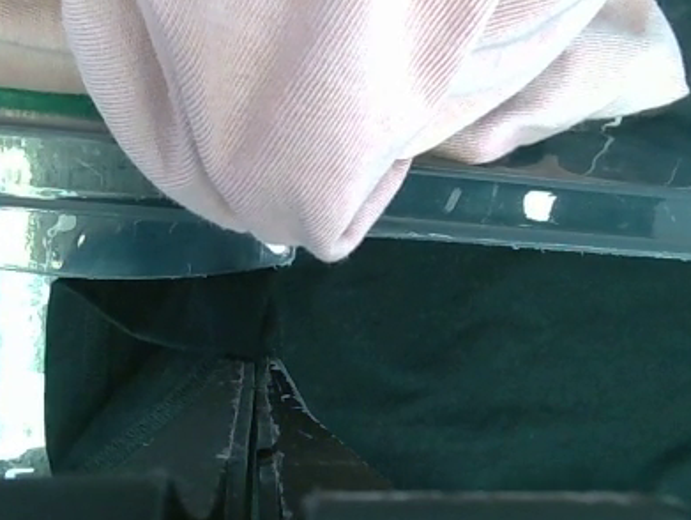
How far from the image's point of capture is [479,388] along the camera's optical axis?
273 mm

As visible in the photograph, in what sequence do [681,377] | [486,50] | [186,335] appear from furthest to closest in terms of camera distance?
[681,377] > [186,335] > [486,50]

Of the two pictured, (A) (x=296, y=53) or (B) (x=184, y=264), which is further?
(B) (x=184, y=264)

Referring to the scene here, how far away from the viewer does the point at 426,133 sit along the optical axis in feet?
0.454

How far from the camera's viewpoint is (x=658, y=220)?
16.9 centimetres

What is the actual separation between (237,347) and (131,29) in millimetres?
153

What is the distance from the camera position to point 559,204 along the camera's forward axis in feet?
0.536

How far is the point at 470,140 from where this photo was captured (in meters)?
0.158

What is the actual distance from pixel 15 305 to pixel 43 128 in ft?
0.373

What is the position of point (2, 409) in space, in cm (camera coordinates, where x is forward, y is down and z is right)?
(23.2, 5.3, -12.2)

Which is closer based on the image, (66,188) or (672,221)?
(66,188)

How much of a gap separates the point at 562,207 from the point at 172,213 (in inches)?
3.47

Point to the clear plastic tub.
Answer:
(619, 209)

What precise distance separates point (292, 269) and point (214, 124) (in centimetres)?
15.1

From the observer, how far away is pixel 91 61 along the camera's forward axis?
0.099 metres

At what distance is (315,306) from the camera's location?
247 mm

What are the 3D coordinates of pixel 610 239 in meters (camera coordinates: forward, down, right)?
(0.166, -0.005, 0.060)

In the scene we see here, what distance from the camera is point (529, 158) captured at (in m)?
0.177
